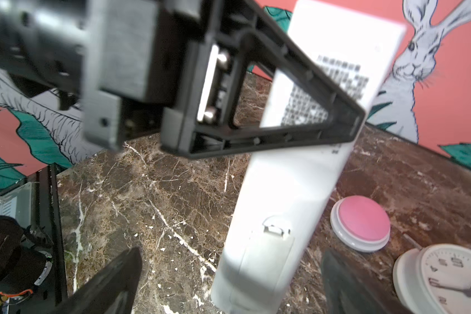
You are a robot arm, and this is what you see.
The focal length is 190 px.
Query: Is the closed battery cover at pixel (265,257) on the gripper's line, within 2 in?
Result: yes
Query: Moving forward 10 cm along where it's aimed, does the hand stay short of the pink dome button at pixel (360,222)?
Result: yes
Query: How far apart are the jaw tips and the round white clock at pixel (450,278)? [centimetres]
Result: About 32.5 cm from the round white clock at pixel (450,278).
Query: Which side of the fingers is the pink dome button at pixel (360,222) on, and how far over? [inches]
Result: 8.4 in right to line up with the pink dome button at pixel (360,222).
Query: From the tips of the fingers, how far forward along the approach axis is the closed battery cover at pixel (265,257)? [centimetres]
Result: 1.3 cm forward.
